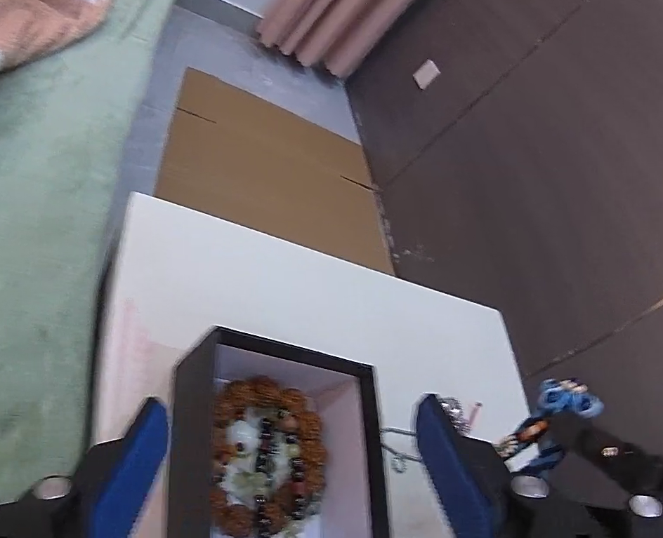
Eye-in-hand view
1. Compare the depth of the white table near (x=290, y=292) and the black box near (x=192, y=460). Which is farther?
the white table
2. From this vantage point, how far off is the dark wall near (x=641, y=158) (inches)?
28.1 in
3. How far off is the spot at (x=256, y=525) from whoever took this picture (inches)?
7.7 in
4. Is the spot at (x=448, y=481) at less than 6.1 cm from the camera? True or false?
false
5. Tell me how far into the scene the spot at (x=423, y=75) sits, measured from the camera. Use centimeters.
136.8 cm
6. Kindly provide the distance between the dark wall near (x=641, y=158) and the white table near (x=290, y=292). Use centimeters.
82.4 cm
